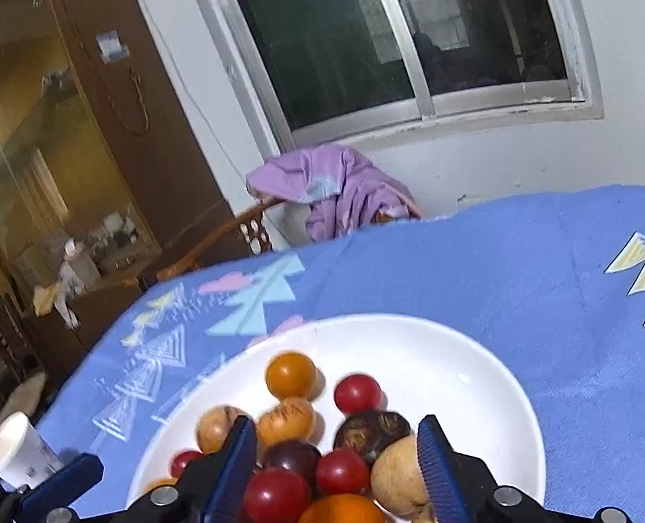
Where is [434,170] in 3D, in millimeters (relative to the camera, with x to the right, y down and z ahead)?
(361, -307, 1179)

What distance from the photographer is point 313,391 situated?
26.1cm

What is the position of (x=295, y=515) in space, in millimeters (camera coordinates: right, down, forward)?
(-14, 114, 142)

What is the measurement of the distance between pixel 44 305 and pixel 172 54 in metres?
1.120

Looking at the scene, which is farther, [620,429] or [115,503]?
[115,503]

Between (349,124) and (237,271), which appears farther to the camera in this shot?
(349,124)

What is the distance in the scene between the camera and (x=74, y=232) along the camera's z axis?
1.332m

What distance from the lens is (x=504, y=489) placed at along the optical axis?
0.071 meters

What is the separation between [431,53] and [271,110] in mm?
621

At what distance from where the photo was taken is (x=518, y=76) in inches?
40.99

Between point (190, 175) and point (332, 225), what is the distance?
24.13 inches

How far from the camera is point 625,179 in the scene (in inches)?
36.94

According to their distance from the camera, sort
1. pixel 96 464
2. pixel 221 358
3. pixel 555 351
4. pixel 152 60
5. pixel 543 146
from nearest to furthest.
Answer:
pixel 96 464 → pixel 555 351 → pixel 221 358 → pixel 543 146 → pixel 152 60

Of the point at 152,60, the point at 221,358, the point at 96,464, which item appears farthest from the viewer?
the point at 152,60

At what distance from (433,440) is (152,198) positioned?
3.920 feet

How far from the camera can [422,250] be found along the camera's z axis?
39.3cm

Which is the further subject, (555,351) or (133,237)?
(133,237)

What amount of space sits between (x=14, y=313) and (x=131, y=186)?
1063 mm

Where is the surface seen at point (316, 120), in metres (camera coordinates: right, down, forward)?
(-0.028, -0.546, 1.377)

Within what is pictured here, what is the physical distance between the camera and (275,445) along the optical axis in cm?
18.9

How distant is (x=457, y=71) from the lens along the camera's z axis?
3.615 ft

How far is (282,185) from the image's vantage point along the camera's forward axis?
1.064 metres

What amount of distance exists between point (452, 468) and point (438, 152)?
1190mm
